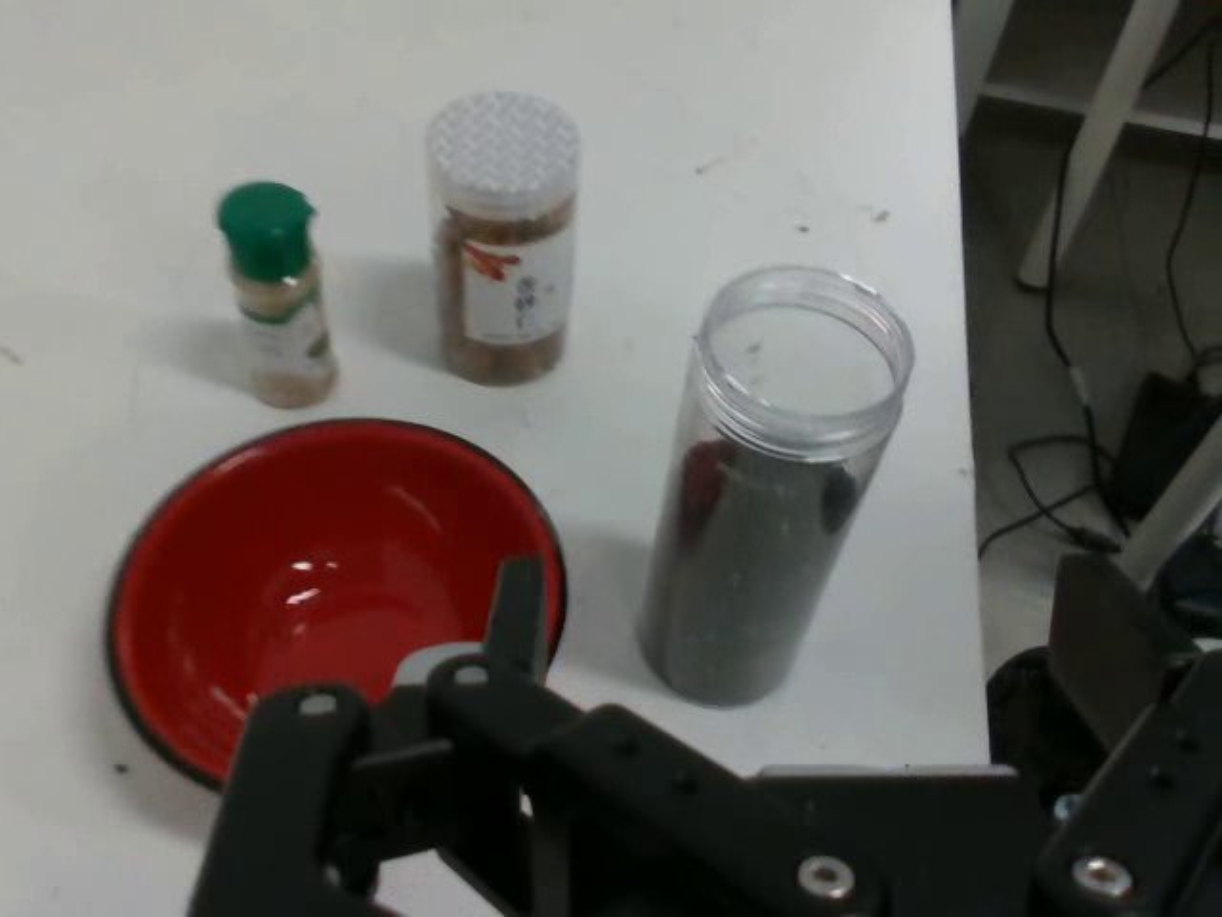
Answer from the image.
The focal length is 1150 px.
> Which side of centre, right or left, is the only one the red bowl at pixel (x=333, y=549) is absent from?
right
> Where would you grab the red bowl at pixel (x=333, y=549), its left or right side, to pull it out toward the nearest side edge of the image?
left
